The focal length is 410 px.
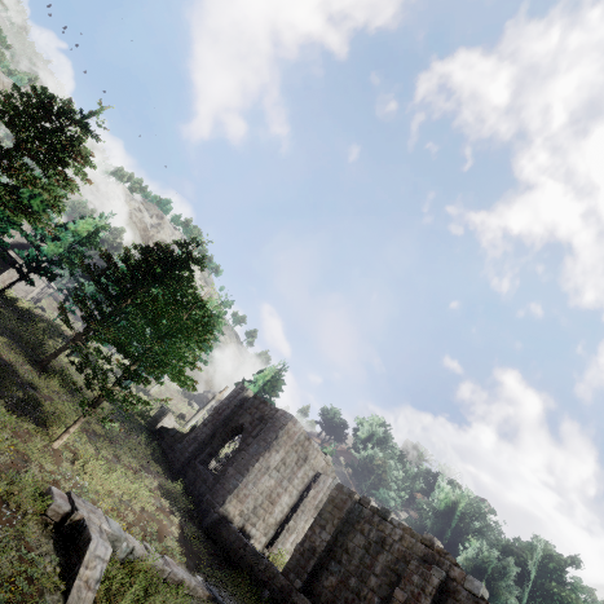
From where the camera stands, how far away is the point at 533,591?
46366mm

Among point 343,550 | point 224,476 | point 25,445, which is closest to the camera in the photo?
point 25,445

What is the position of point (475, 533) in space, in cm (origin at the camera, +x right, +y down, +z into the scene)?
(2317, 3044, 5429)

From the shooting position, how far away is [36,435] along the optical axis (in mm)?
15964

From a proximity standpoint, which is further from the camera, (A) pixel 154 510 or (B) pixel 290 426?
(B) pixel 290 426

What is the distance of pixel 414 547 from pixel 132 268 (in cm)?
2017

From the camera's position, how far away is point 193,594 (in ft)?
49.6

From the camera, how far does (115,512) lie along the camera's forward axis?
1541cm

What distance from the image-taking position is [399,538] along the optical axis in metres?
17.1

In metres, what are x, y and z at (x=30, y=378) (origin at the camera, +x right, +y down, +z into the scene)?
(-12.51, 3.49, 21.22)

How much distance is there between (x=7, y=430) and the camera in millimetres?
14106

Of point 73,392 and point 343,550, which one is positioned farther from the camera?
point 73,392

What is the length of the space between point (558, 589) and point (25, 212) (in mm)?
60473

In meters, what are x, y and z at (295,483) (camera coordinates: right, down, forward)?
(-0.18, 10.79, 25.74)

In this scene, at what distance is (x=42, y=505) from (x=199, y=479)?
13335 millimetres

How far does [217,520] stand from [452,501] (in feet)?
135

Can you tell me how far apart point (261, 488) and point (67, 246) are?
29616 millimetres

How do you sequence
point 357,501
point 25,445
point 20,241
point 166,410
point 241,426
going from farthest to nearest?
point 20,241 > point 166,410 > point 241,426 > point 357,501 > point 25,445

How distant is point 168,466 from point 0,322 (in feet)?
44.8

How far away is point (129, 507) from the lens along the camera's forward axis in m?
16.3

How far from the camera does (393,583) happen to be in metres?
16.1

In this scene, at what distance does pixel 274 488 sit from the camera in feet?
81.1
